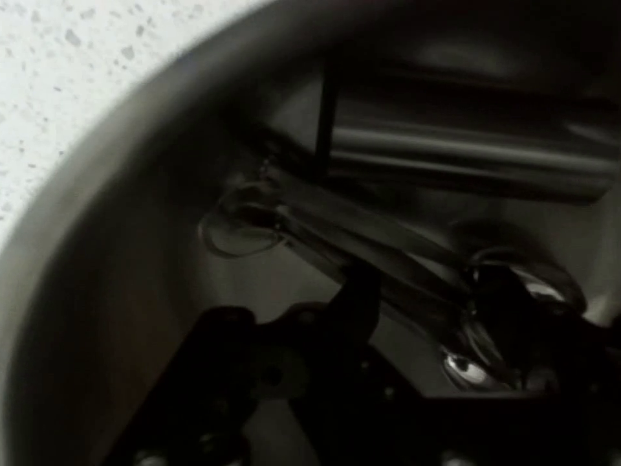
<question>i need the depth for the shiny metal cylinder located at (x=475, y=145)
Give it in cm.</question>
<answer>12.9 centimeters</answer>
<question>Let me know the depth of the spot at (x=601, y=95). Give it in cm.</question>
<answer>14.8 centimeters</answer>
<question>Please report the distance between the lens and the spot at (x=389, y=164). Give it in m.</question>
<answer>0.135 meters</answer>
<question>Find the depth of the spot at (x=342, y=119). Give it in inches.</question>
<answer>5.1 inches</answer>
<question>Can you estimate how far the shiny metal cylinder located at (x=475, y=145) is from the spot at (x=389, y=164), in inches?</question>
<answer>1.0 inches</answer>
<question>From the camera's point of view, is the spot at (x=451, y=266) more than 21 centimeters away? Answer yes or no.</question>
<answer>no</answer>
